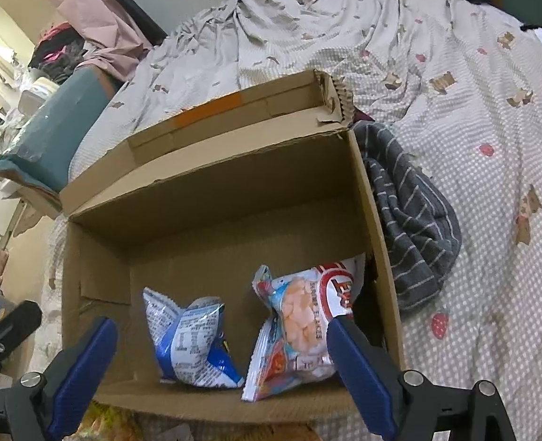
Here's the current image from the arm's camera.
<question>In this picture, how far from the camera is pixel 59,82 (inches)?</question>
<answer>approx. 24.9 in</answer>
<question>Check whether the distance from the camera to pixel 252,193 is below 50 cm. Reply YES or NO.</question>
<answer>YES</answer>
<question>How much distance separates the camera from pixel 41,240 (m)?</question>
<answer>approx. 1.449 m</answer>
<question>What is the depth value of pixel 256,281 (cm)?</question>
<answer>approx. 23.7 cm</answer>
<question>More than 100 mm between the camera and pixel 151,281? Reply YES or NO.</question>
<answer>YES</answer>
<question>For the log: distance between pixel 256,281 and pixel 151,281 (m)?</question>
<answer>approx. 0.145 m</answer>
